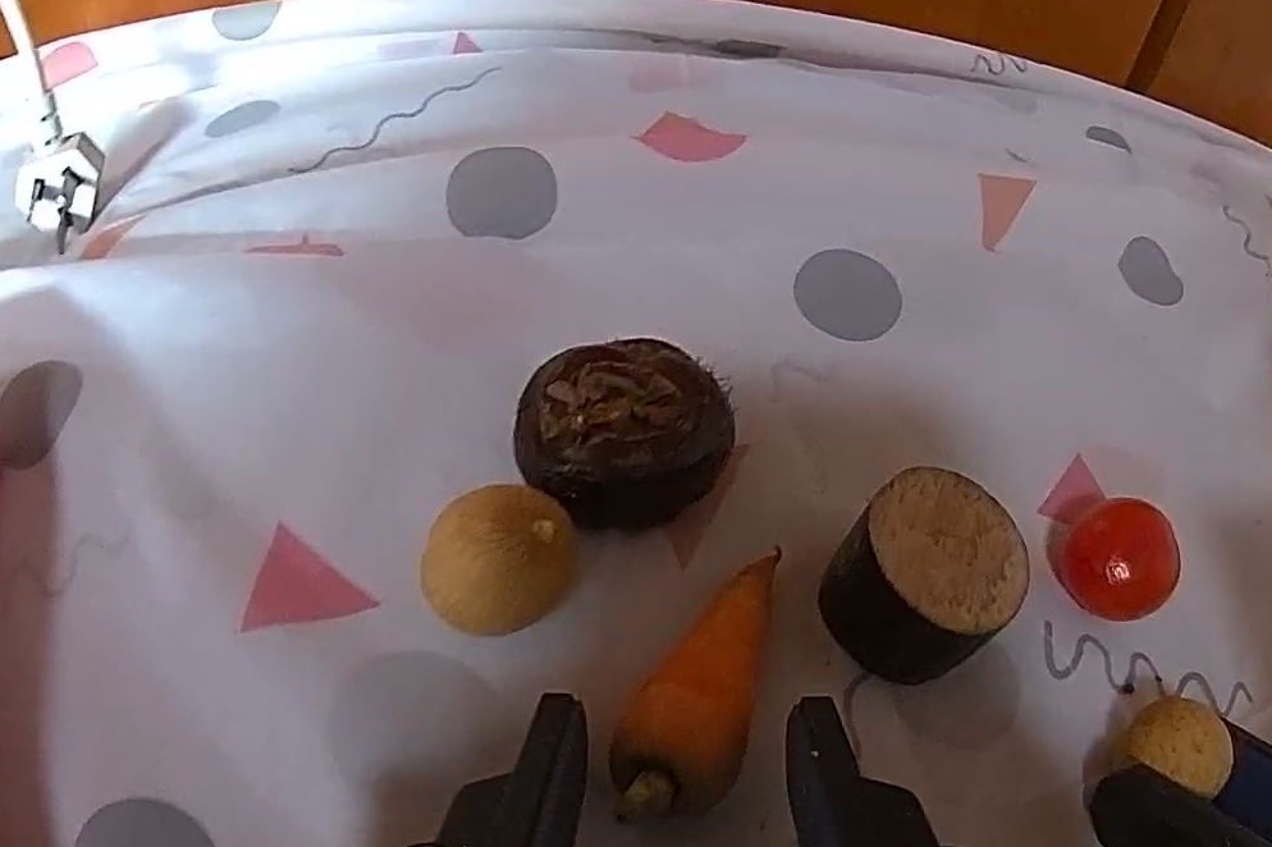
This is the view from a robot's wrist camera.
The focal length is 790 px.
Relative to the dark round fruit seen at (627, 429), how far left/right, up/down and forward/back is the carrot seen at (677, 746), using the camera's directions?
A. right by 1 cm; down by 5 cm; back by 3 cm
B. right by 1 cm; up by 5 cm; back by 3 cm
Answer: A.
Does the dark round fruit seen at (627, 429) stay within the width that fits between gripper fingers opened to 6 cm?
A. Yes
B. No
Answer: A.
